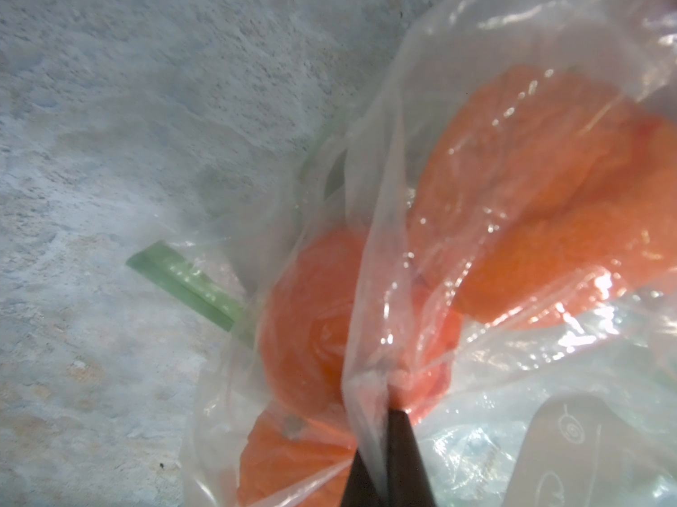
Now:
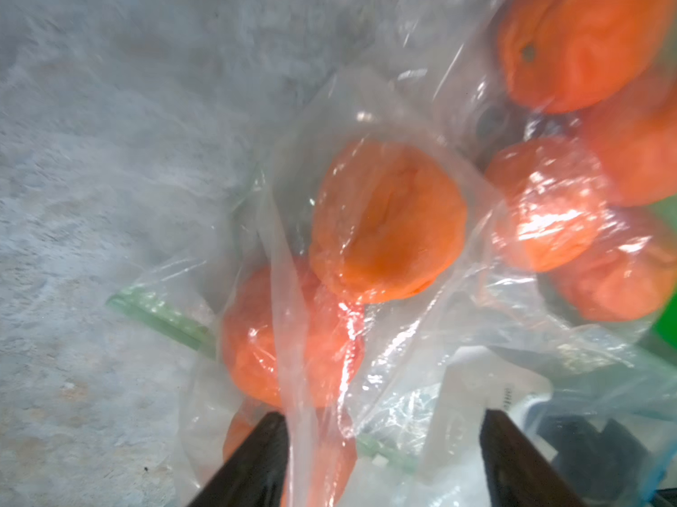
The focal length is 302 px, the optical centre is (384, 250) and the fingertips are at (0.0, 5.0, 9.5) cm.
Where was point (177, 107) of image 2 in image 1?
[240, 12]
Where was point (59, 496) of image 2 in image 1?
[63, 483]
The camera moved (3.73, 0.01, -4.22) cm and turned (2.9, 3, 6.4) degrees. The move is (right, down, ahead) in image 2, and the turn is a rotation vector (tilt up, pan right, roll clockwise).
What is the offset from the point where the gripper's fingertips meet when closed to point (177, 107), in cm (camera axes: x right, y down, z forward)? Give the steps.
Match in image 1: (240, 12)
Lens distortion: small
With the camera's turn undone = (240, 12) rotated by (-2.9, -3, -6.4) degrees = (201, 47)
Parallax in y = 47 - 107 = -60 px
Pixels from centre = 47 - 250 = -203 px
Depth = (focal length × move down - pixels from centre × move ahead) / parallax = (302 × 0.01 - (-203) × (-4.22)) / (-60) = (3.02 - 856.66) / (-60) = -853.64 / (-60) = 14.2 cm
Right of the camera ≈ -9.7 cm
Down from the camera ≈ -6.4 cm
Offset = (right, down, depth) - fingertips = (-9.7, -6.4, 14.2) - (0.0, 5.0, 9.5) = (-9.7, -11.4, 4.7) cm
Would closing now pinch that exact spot? no
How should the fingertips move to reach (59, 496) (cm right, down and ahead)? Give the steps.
Match in image 1: (63, 483)
Lens distortion: small
With the camera's turn undone = (63, 483) rotated by (-2.9, -3, -6.4) degrees = (43, 563)
Parallax in y = 563 - 496 = 67 px
Pixels from centre = 563 - 250 = 313 px
Depth = (focal length × move down - pixels from centre × move ahead) / parallax = (302 × 0.01 - 313 × (-4.22)) / 67 = (3.02 - (-1320.86)) / 67 = 1323.88 / 67 = 19.8 cm
Right of the camera ≈ -21.4 cm
Down from the camera ≈ 15.2 cm
Offset = (right, down, depth) - fingertips = (-21.4, 15.2, 19.8) - (0.0, 5.0, 9.5) = (-21.4, 10.2, 10.3) cm
Would closing now pinch that exact spot? no
